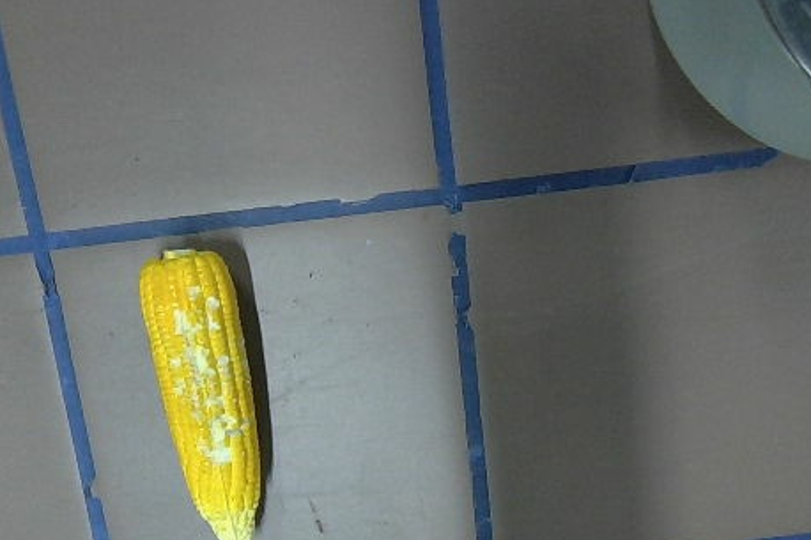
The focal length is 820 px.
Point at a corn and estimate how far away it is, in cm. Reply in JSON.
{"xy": [188, 300], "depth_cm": 43.2}
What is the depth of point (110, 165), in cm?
46.1
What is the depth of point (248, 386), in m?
0.46
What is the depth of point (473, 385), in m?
0.49
